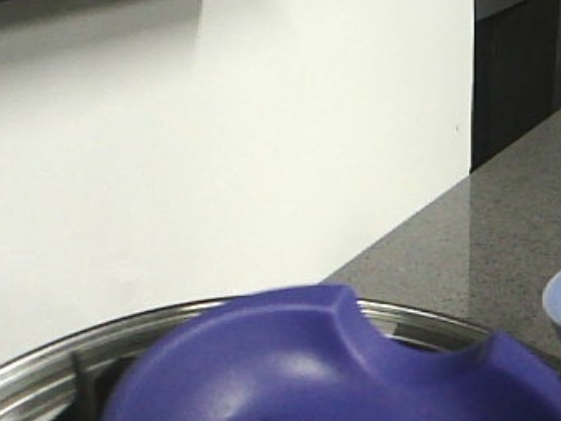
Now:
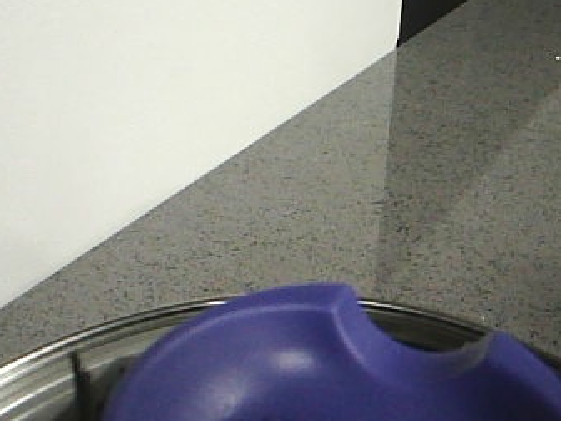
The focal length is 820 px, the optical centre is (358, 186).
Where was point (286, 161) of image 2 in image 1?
[378, 270]
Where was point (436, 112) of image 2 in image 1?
[498, 227]
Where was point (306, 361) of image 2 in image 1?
moved
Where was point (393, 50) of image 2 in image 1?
[466, 177]
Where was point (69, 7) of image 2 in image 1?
[226, 176]
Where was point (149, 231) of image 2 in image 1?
hidden
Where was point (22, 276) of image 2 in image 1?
hidden
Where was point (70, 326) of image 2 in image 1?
hidden
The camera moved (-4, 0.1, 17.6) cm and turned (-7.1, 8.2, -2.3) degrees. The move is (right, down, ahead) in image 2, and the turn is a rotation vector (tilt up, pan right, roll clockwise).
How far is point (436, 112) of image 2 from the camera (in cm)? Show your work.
In image 1: (498, 227)
Lens distortion: small
Without the rotation = (498, 227) rotated by (7.1, -8.2, 2.3) degrees = (380, 128)
Disparity in x = 380 - 436 = -56 px
Pixels from centre = 380 - 358 = 22 px
Depth = (focal length * move right - pixels from centre * move ahead) / disparity = (820 * (-4) - 22 * 17.6) / (-56) = (-3280 - 387.2) / (-56) = -3667.2 / (-56) = 65.5 cm
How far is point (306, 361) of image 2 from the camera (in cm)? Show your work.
In image 1: it moved, so can't triangulate
Depth by eye ~ 9.9 cm
